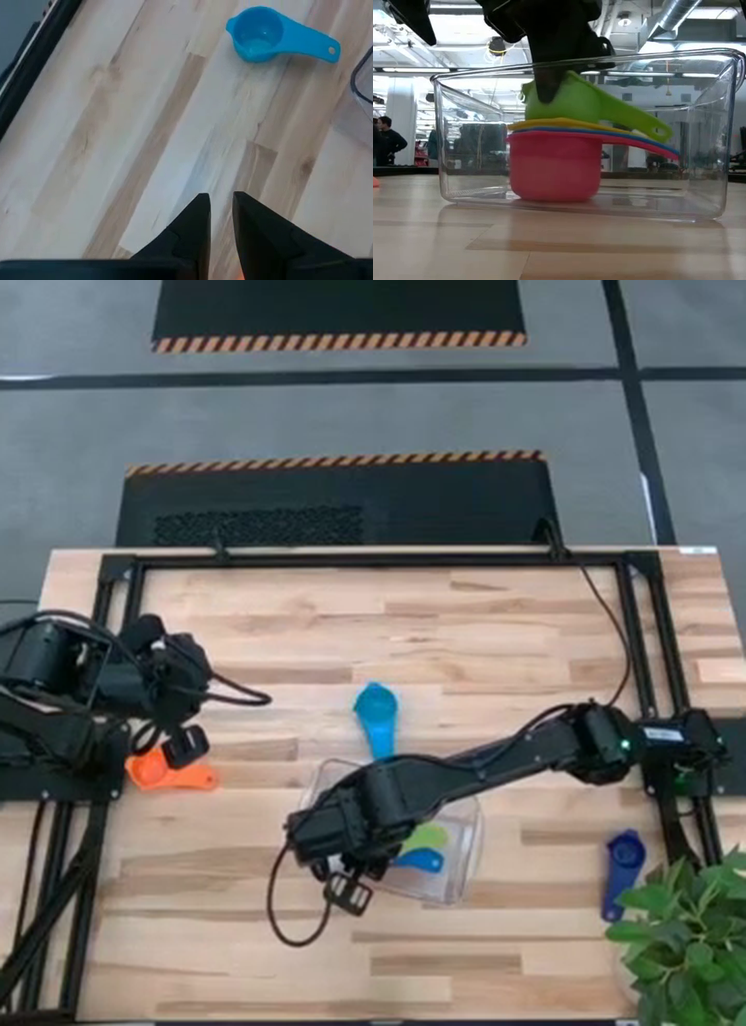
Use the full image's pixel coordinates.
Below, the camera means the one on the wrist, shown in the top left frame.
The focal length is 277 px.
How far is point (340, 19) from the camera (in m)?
0.363
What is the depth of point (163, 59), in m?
0.385
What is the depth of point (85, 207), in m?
0.355
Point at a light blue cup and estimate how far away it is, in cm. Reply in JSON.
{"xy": [264, 38], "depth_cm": 35.4}
